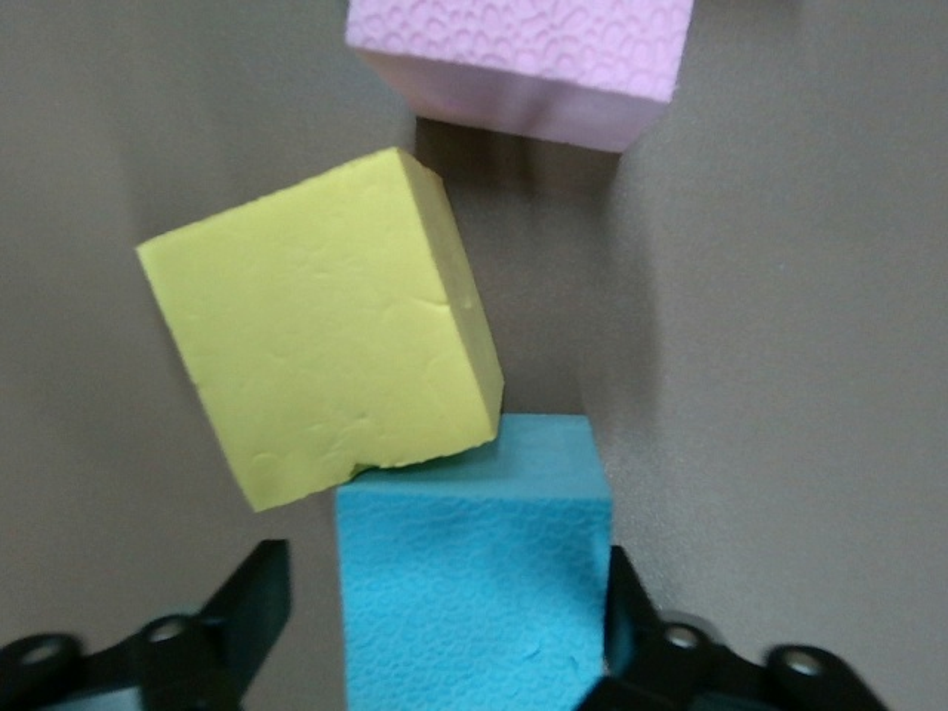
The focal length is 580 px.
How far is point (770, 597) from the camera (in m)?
0.185
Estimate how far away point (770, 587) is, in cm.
18.4
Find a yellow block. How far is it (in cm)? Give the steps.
Location: (326, 326)
Edges: (279, 192), (386, 467)
Apparent size = sqrt((386 - 279)^2 + (467 - 192)^2) = 295 px
True size: about 6.0 cm
Distance = focal length * true size / apparent size = 580 * 6.0 / 295 = 11.8 cm
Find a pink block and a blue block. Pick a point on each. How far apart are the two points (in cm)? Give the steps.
Pink block: at (517, 68), depth: about 10.2 cm
Blue block: at (476, 517), depth: about 12.2 cm
Offset in the image plane: about 8.6 cm
Depth offset = 12.2 - 10.2 = 2.0 cm
Total distance = sqrt(offset in the image plane^2 + depth offset^2) = sqrt(8.6^2 + 2.0^2) = 8.8 cm
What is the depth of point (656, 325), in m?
0.171
